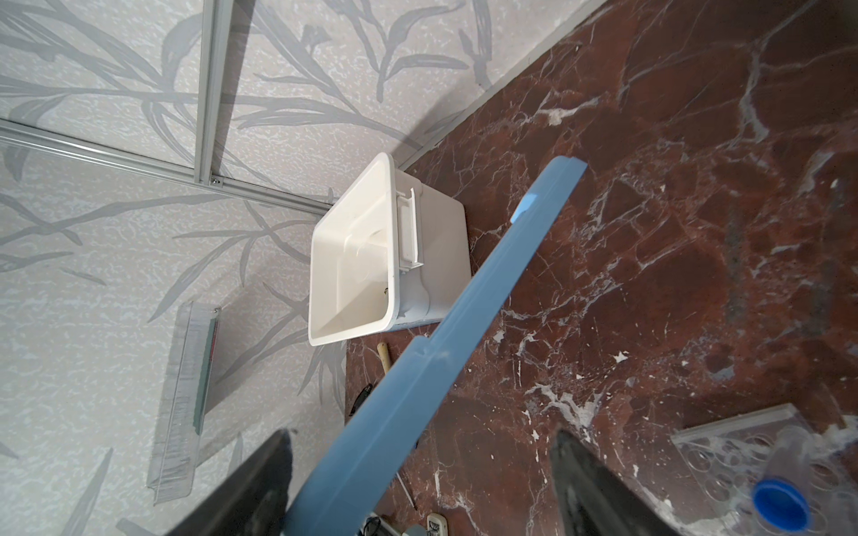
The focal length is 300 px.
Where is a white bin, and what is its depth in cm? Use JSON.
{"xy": [368, 252], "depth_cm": 67.9}
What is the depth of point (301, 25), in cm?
43.7
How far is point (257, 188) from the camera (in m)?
0.837
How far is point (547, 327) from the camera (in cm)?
38.1
